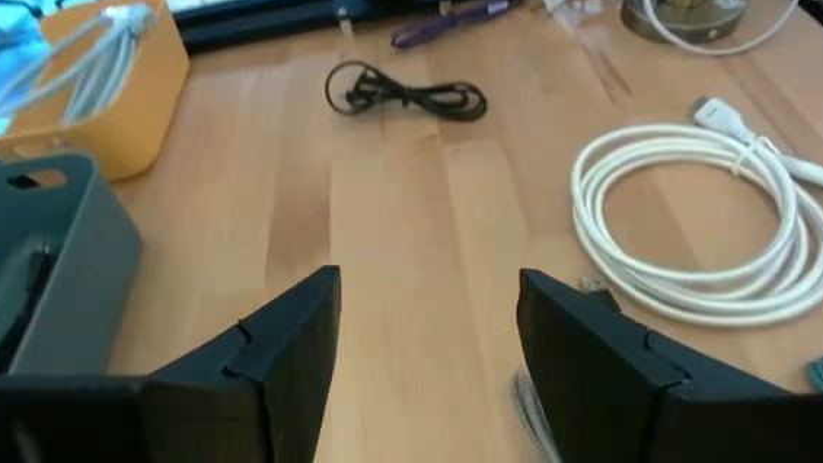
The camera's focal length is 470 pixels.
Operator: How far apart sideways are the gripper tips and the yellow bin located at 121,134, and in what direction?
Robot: Best guess: 0.229 meters left.
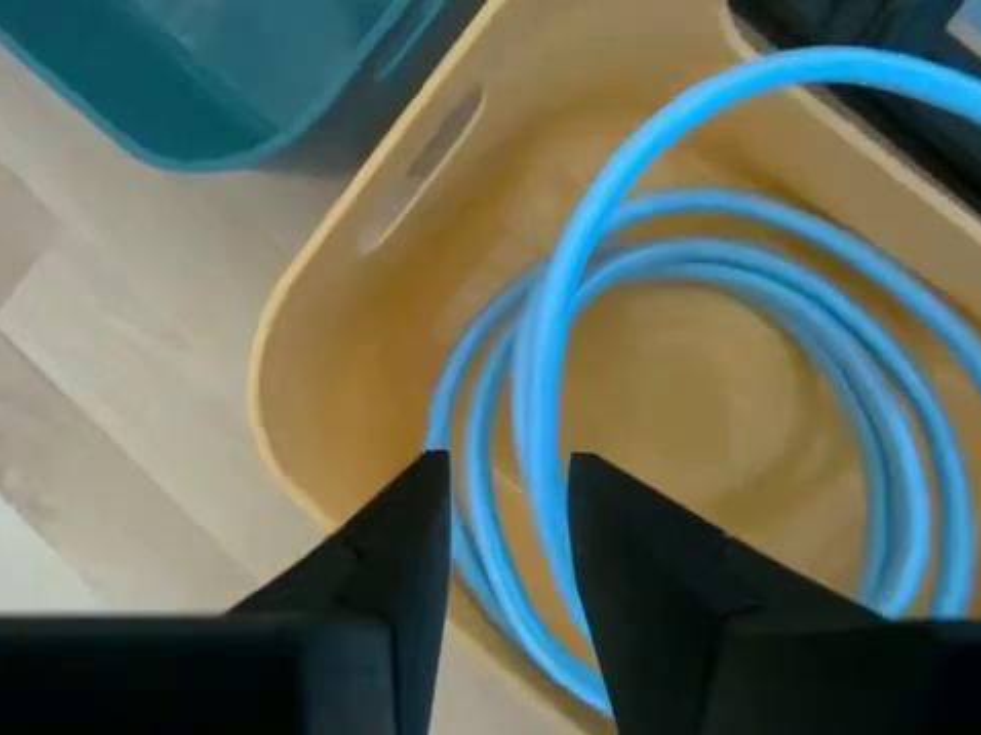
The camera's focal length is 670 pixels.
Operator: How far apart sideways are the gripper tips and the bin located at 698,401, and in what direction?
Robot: Best guess: 0.065 meters right.
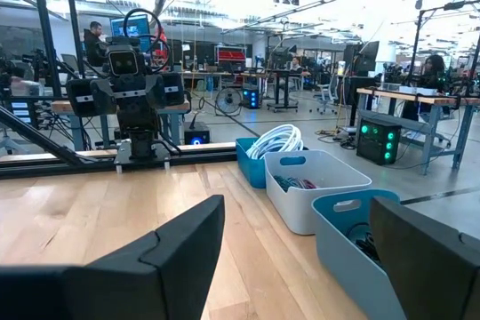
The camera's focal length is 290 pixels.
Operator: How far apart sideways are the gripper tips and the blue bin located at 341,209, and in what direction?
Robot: Best guess: 0.089 meters right.
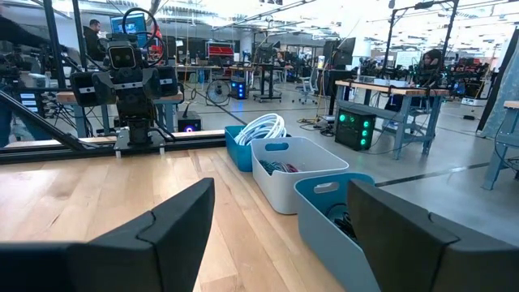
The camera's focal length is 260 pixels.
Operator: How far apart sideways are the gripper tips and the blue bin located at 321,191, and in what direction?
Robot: Best guess: 0.089 meters right.
